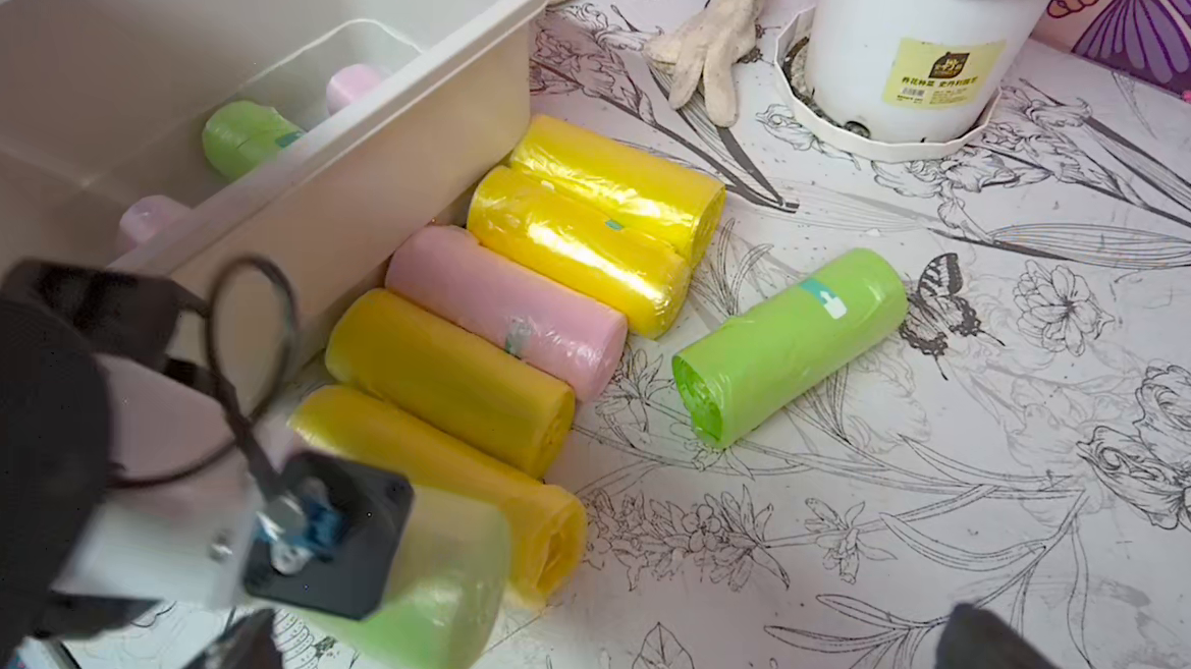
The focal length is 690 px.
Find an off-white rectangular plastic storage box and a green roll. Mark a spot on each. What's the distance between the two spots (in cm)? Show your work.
Off-white rectangular plastic storage box: pixel (26, 115), depth ~ 37.5 cm
Green roll: pixel (821, 323), depth ~ 36.1 cm
Gap in the image plane ~ 44.2 cm
Depth gap = 37.5 - 36.1 = 1.4 cm
Distance = sqrt(gap in the image plane**2 + depth gap**2) = sqrt(44.2**2 + 1.4**2) = 44.2 cm
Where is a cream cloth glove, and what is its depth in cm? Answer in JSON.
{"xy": [699, 52], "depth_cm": 51.9}
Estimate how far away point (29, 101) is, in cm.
37.2
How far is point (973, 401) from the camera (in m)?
0.385
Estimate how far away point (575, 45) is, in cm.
56.6
